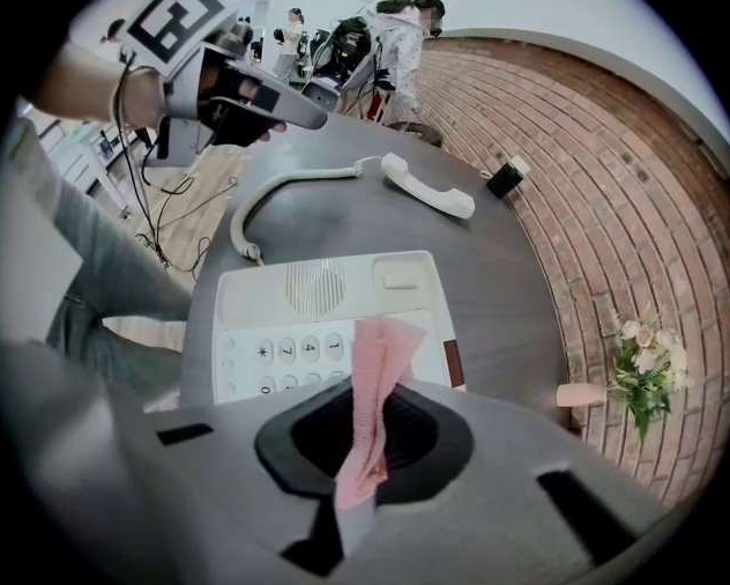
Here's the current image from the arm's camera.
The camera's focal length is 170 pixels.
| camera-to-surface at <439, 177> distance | 38.2 cm |
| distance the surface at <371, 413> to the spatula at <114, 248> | not in frame |
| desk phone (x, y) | <308, 286> |
